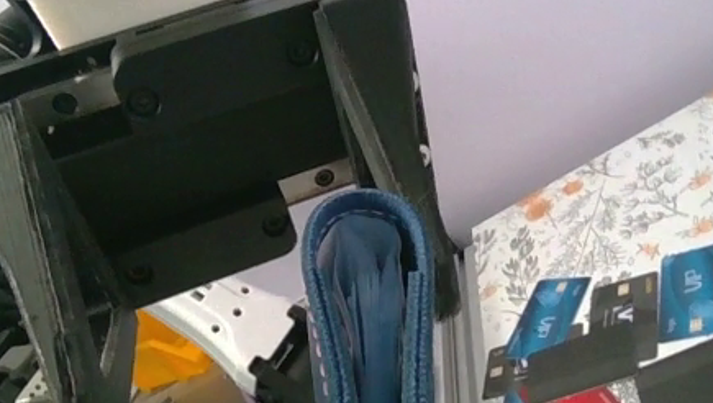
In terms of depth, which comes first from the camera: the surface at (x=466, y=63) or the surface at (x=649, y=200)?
The surface at (x=649, y=200) is nearer.
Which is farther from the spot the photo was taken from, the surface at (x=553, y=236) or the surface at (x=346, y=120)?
I'd go with the surface at (x=553, y=236).
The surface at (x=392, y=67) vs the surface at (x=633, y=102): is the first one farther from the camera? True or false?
false
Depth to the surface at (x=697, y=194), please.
The depth is 56.3 cm.
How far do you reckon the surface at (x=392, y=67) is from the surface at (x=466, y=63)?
55.7 cm or so.
